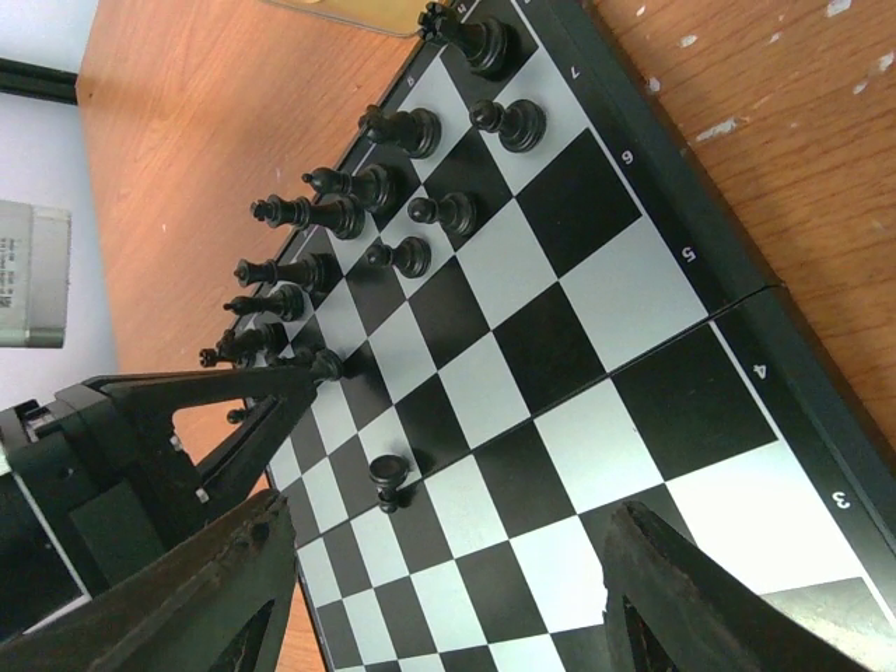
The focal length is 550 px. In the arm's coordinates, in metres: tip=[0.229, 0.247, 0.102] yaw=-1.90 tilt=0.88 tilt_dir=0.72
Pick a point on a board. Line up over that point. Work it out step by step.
Board: pixel (595, 353)
Where the gripper would land: (659, 435)
Error right in the image ≈ -0.020 m
Error up in the image ≈ 0.021 m
Image right, in the arm's axes = (cos(yaw), sin(yaw)) = (cos(-1.90), sin(-1.90)) = (-0.323, -0.946)
Image up, in the arm's axes = (-sin(yaw), cos(yaw)) = (0.946, -0.323)
Move = error right * image right + error up * image up = -0.020 * (-0.323, -0.946) + 0.021 * (0.946, -0.323) = (0.026, 0.012) m
Target = tip + move = (0.229, 0.247) + (0.026, 0.012) = (0.255, 0.259) m
Length of the move = sqrt(0.026^2 + 0.012^2) = 0.029 m
Lined up before moving (within 0.02 m)? 0.029 >= 0.02, so no
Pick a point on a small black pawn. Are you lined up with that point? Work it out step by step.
Small black pawn: pixel (521, 122)
Where the gripper would land: (659, 435)
Error right in the image ≈ -0.040 m
Error up in the image ≈ 0.089 m
Image right, in the arm's axes = (cos(yaw), sin(yaw)) = (cos(-1.90), sin(-1.90)) = (-0.323, -0.946)
Image up, in the arm's axes = (-sin(yaw), cos(yaw)) = (0.946, -0.323)
Move = error right * image right + error up * image up = -0.040 * (-0.323, -0.946) + 0.089 * (0.946, -0.323) = (0.097, 0.009) m
Target = tip + move = (0.229, 0.247) + (0.097, 0.009) = (0.326, 0.256) m
Length of the move = sqrt(0.097^2 + 0.009^2) = 0.097 m
Lined up (within 0.02 m)? 0.097 >= 0.02, so no
